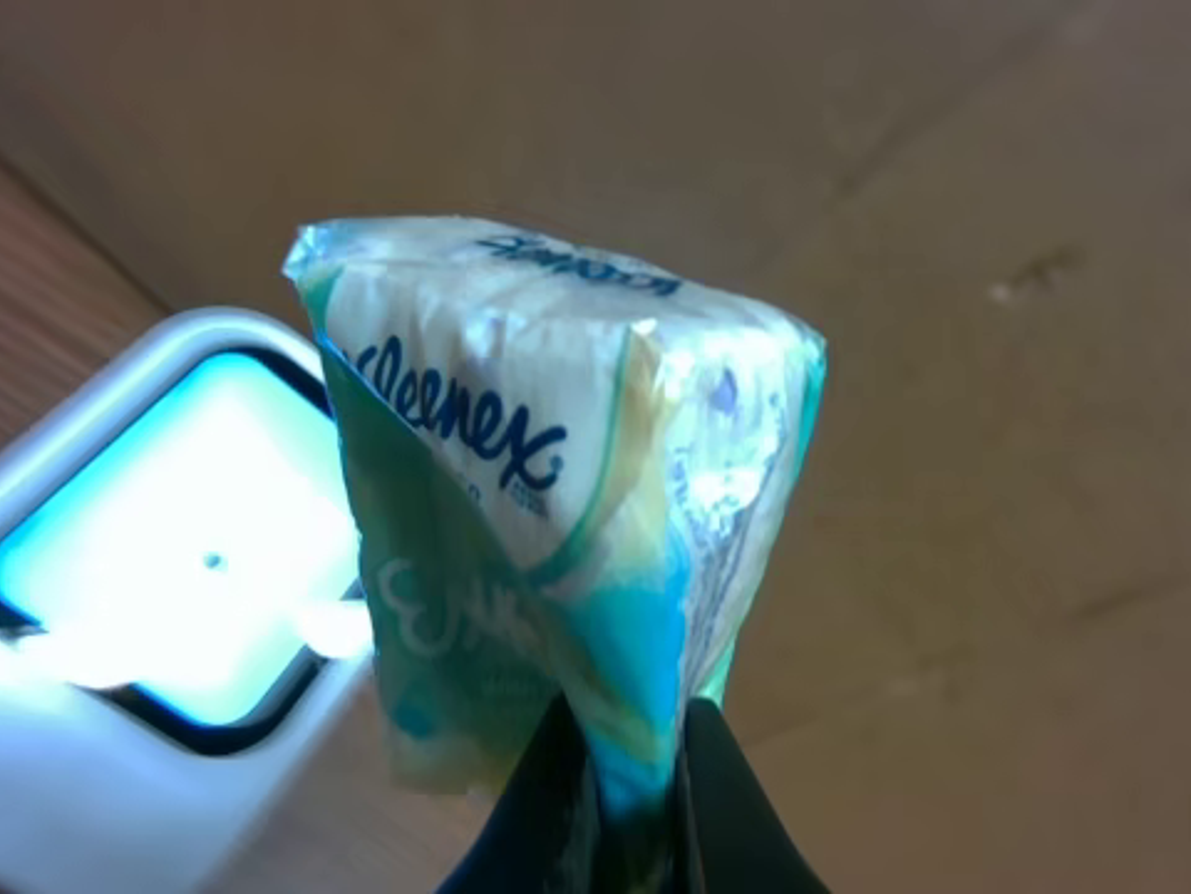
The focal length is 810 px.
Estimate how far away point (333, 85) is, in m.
0.227
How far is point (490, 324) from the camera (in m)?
0.069
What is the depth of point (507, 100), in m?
0.211
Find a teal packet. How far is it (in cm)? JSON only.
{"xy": [574, 396], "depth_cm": 6.6}
